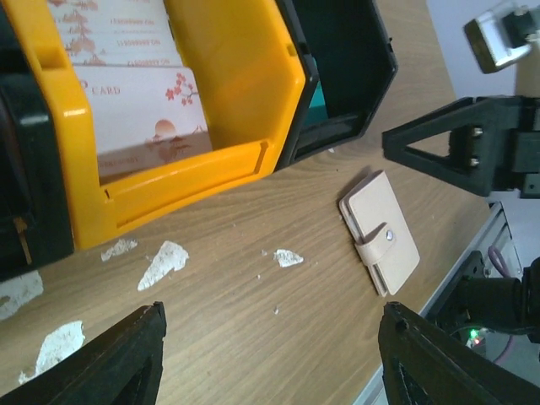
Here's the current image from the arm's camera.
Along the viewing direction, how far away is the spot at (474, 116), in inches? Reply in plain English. The distance from the camera to the spot at (474, 116) is 8.5 inches.
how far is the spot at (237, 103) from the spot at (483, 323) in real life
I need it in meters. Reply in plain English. The segment joining the spot at (483, 323) and the spot at (237, 103) has a length of 0.402 meters.
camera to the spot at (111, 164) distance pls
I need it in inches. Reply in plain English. Looking through the camera, the spot at (111, 164) is about 6.6 inches away.
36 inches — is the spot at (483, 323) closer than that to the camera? yes
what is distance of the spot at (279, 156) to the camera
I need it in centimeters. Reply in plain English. The spot at (279, 156) sits 20.3 centimeters from the camera.
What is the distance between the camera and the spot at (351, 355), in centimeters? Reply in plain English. The z-distance from the camera to the spot at (351, 355) is 27.9 centimeters.
